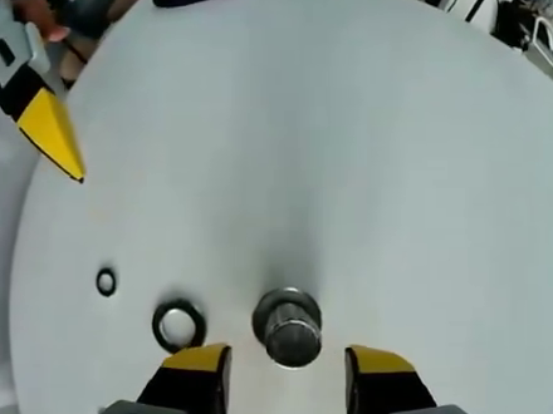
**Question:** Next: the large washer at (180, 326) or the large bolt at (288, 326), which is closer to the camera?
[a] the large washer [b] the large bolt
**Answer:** b

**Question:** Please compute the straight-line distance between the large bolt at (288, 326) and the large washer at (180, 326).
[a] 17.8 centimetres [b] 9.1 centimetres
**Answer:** b

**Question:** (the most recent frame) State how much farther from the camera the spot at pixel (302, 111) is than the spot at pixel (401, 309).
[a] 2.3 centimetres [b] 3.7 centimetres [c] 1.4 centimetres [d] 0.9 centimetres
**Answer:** b

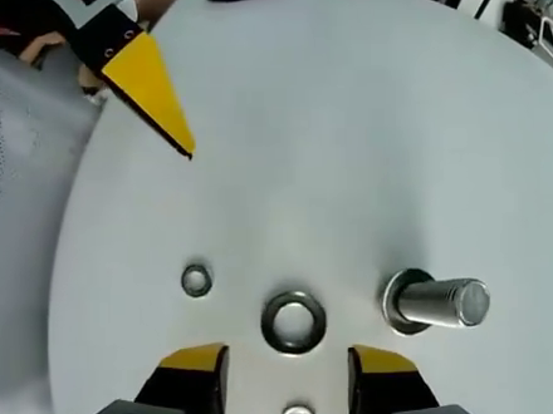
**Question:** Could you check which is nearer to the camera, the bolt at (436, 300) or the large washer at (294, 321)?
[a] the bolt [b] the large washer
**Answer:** a

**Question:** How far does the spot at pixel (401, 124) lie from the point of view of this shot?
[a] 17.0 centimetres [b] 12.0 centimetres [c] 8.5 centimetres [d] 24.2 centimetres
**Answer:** a

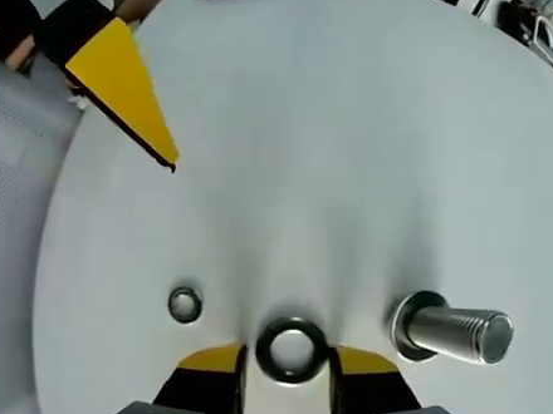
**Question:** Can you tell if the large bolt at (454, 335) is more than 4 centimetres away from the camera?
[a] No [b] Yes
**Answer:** b

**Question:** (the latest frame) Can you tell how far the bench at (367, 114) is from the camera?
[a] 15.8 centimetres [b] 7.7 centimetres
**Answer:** a

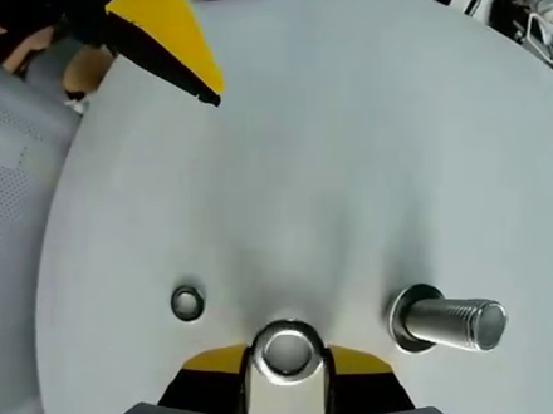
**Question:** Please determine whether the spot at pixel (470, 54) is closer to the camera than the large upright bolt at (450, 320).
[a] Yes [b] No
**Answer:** b

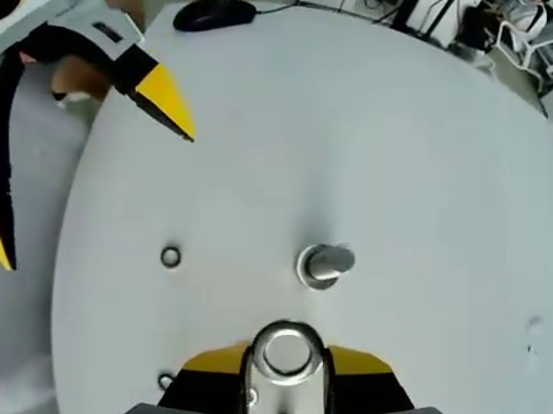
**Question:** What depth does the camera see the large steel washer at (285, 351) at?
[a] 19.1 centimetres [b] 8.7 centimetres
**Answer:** a

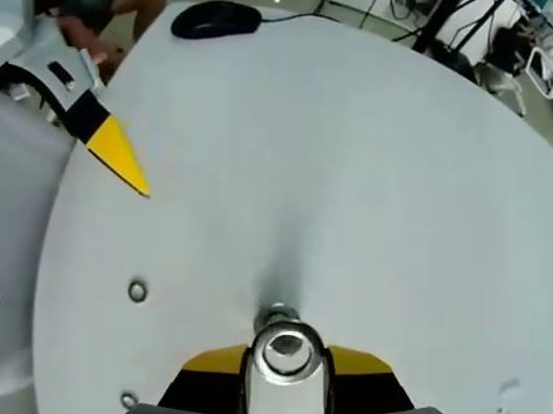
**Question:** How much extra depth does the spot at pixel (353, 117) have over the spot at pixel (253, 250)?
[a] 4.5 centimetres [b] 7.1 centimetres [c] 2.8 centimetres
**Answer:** a

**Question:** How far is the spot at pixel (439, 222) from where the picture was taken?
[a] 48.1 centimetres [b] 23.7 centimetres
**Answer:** b

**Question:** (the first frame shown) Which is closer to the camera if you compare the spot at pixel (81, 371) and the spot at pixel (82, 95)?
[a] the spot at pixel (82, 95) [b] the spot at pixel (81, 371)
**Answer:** b

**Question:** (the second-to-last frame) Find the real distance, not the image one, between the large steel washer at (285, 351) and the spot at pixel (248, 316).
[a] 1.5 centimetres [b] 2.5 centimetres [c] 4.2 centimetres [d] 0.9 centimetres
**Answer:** c

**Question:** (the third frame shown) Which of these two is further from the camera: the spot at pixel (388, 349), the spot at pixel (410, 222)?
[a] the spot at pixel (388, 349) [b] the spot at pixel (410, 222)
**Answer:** b

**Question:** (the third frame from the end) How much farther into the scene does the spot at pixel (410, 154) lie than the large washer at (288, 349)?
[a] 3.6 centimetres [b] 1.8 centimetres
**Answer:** a

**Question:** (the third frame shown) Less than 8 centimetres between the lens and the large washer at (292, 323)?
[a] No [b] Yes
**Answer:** a

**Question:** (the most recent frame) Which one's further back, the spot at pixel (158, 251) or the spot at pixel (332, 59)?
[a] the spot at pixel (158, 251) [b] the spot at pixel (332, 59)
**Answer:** b

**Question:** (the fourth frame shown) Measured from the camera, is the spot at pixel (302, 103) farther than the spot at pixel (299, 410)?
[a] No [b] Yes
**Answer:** b

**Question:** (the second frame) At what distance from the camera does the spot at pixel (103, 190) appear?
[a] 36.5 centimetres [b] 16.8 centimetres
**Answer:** b

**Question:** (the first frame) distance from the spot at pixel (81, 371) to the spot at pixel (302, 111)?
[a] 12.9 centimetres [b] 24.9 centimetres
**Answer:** b

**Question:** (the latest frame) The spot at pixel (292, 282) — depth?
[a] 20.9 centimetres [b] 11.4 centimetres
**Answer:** a

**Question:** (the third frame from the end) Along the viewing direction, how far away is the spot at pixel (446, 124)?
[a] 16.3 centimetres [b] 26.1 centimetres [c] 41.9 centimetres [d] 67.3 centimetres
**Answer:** a

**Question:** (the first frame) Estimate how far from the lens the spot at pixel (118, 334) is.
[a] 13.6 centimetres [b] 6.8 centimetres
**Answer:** a

